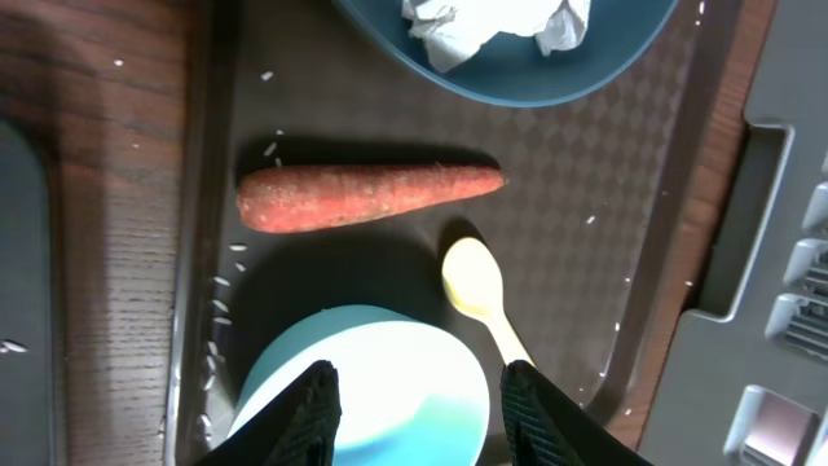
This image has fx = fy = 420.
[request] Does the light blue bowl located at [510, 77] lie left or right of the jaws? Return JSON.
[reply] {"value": "right"}
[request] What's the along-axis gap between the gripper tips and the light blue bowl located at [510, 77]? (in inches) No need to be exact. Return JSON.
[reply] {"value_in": 5}
